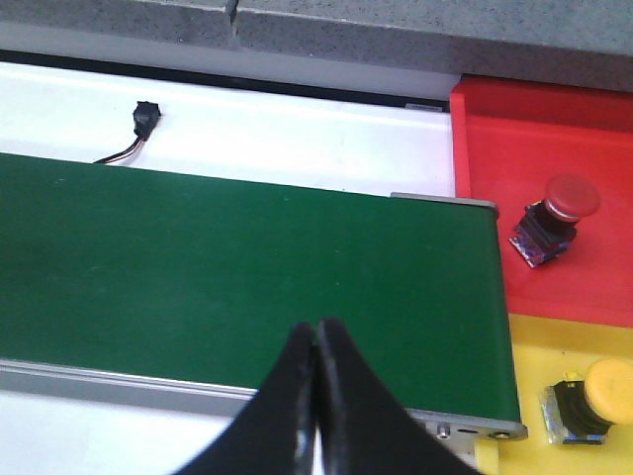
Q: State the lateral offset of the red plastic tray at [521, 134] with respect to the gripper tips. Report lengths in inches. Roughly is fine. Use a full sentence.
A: The lateral offset of the red plastic tray at [521, 134] from the gripper fingertips is 8 inches right.
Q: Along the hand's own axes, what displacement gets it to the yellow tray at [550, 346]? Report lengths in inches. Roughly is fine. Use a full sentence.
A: The hand-frame displacement from the fingertips to the yellow tray at [550, 346] is 7 inches right, 5 inches down and 8 inches forward.
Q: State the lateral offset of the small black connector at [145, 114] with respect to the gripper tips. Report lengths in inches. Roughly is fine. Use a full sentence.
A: The lateral offset of the small black connector at [145, 114] from the gripper fingertips is 6 inches left.
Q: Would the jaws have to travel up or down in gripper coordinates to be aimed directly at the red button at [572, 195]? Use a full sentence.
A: For pointing at the red button at [572, 195], the required vertical shift in the gripper frame is down.
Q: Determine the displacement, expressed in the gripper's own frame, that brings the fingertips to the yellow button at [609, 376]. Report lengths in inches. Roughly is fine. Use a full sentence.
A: Measured from the fingertips in the tool frame, the yellow button at [609, 376] lies 7 inches right, 4 inches down and 5 inches forward.
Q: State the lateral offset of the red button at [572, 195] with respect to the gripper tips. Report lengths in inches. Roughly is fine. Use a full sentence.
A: The lateral offset of the red button at [572, 195] from the gripper fingertips is 7 inches right.
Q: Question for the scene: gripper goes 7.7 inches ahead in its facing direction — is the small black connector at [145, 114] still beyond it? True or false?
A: true
